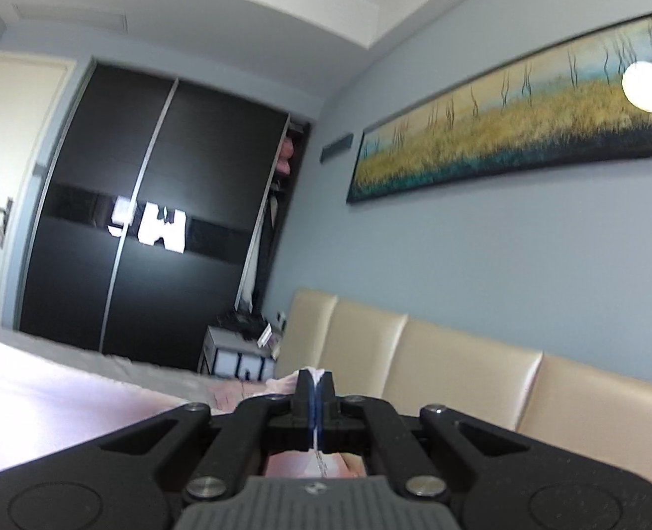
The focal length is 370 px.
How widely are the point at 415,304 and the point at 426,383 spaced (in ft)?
1.139

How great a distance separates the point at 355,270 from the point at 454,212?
595 millimetres

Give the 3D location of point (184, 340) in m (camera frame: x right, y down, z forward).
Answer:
(-0.984, 0.517, 2.423)

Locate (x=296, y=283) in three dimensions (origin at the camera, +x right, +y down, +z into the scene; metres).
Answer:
(-0.175, 0.106, 2.196)

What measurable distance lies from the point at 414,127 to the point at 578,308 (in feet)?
3.291

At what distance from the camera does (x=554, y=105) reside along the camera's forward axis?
0.772 metres

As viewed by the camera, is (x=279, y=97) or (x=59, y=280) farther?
(x=279, y=97)

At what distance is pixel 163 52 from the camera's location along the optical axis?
222.2cm

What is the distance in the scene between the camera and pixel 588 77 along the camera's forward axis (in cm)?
66.2

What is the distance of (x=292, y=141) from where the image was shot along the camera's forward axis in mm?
2786

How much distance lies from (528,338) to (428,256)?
0.482 metres

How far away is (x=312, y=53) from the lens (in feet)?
6.901

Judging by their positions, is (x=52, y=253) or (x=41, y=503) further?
(x=52, y=253)

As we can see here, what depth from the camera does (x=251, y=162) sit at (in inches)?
102.56

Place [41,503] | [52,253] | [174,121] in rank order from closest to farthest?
[41,503] < [52,253] < [174,121]

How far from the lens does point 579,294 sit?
660mm

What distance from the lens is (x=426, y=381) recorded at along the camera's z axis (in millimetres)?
880

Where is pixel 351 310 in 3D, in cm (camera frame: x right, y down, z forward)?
(9.1, 16.3, 132.4)

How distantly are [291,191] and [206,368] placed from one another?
1451mm

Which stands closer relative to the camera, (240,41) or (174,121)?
(240,41)

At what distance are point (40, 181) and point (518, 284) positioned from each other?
8.976 ft

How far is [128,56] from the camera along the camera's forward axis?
6.943ft

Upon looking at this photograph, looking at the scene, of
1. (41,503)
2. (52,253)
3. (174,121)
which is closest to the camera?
(41,503)
